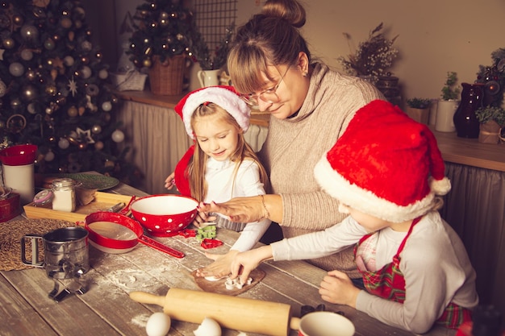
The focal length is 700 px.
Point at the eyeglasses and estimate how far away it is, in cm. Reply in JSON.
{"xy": [265, 94], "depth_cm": 185.3}
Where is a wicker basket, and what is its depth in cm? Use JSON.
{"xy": [167, 76], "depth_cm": 398.3}
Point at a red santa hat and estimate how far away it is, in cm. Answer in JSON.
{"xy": [385, 164], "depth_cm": 140.5}
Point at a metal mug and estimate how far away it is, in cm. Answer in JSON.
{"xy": [60, 252], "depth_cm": 161.3}
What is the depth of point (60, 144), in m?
3.499
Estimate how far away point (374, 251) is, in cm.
163.6
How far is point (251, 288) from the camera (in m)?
1.602
